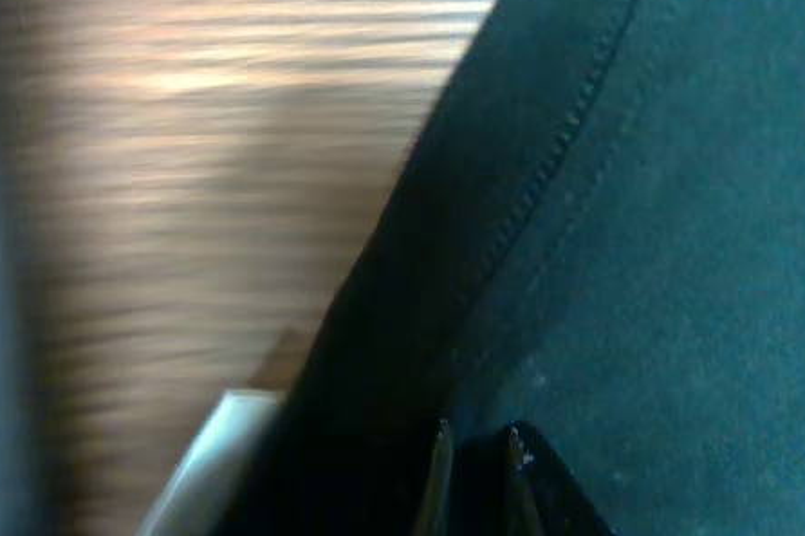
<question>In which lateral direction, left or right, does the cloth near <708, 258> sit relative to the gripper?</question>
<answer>right</answer>
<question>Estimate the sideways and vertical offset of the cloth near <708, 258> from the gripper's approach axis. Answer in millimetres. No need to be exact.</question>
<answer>right by 38 mm and up by 27 mm</answer>
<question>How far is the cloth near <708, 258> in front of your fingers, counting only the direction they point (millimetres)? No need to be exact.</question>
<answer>15 mm</answer>
